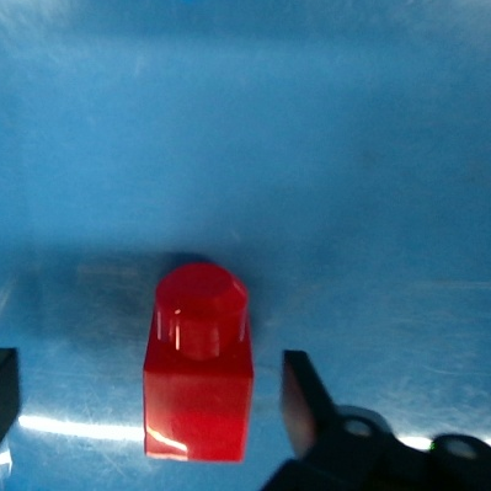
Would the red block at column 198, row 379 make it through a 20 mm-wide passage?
no
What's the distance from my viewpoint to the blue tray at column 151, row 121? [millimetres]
133 mm
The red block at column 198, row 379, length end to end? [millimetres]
61 mm
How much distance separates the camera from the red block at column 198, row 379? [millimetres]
135 mm
